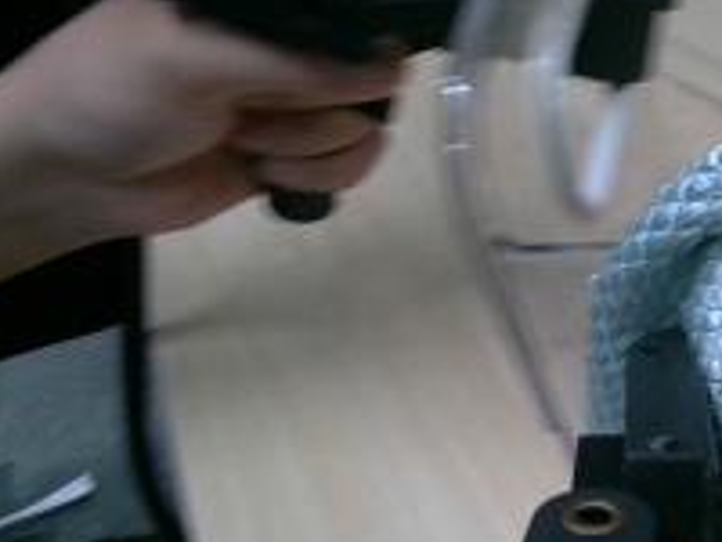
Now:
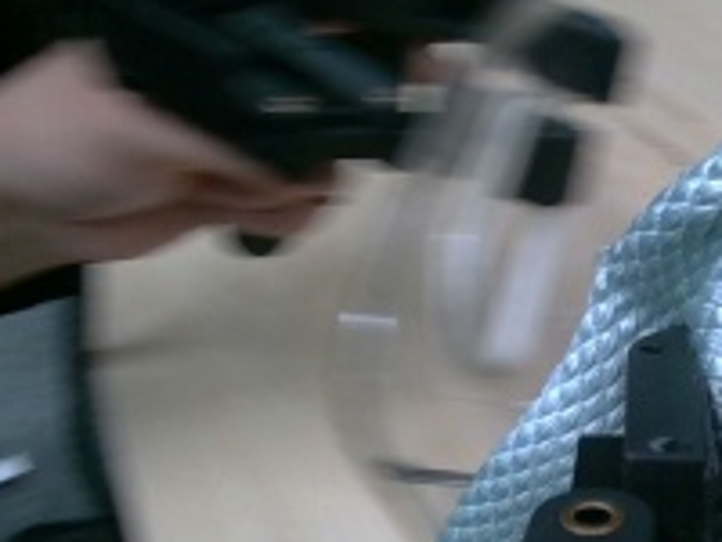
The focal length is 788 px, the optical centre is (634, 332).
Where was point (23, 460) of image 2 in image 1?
[89, 479]
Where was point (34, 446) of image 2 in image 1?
[100, 466]
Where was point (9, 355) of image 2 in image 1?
[81, 382]
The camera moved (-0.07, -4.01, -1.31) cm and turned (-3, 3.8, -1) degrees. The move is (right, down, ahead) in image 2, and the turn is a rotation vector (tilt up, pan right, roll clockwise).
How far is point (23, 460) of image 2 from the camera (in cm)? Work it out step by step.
Match in image 1: (89, 479)
Lens distortion: too large to triangulate
Depth by eye ≈ 113.8 cm
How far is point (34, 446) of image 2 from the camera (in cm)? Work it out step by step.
Match in image 1: (100, 466)
Lens distortion: too large to triangulate
Depth by eye ≈ 116.1 cm
